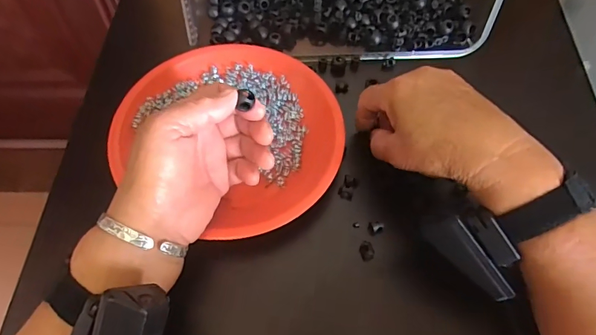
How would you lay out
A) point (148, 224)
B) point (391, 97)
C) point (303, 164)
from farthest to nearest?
point (303, 164)
point (391, 97)
point (148, 224)

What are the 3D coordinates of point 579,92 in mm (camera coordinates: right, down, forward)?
(298, -80, 438)

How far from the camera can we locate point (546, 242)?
9.99 inches

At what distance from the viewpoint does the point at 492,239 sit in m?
0.264

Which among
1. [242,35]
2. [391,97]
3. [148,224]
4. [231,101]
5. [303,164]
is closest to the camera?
[148,224]

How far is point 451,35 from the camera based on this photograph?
42.6 cm

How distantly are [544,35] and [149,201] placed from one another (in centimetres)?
47.8

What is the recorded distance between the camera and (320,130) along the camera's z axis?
14.55 inches

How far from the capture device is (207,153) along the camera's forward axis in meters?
0.303

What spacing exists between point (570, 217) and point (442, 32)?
0.802ft

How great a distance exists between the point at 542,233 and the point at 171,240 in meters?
0.231

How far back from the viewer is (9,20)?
0.869m

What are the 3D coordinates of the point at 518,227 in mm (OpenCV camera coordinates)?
(137, 37, 258)

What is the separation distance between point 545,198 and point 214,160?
0.223 m

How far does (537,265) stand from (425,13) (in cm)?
28.2

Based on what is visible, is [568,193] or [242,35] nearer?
[568,193]

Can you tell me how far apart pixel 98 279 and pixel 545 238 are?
0.880 ft

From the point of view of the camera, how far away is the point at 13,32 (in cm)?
90.5

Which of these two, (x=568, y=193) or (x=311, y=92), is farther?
(x=311, y=92)

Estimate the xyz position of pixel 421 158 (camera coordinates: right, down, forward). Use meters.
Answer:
(0.087, -0.007, 0.293)

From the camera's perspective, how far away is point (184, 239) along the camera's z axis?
0.892 ft

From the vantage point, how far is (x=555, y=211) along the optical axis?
253mm

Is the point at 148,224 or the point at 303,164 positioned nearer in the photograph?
the point at 148,224
